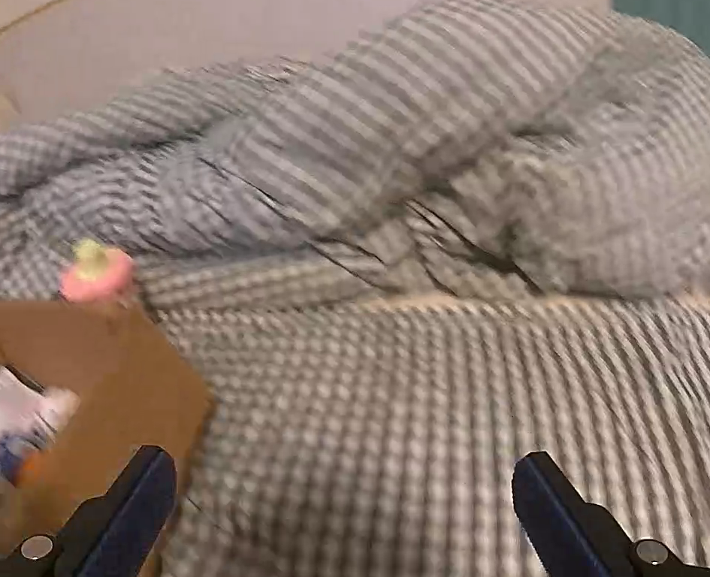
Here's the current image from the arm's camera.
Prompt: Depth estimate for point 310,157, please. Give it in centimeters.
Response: around 45.5 centimeters

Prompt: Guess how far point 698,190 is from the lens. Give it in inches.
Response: around 15.6 inches

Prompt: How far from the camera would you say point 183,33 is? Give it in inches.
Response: around 46.6 inches

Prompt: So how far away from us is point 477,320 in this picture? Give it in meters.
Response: around 0.489 meters

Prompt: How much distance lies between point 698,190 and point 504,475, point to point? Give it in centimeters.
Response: around 37.1 centimeters

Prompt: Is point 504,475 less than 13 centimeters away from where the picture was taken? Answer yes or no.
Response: no

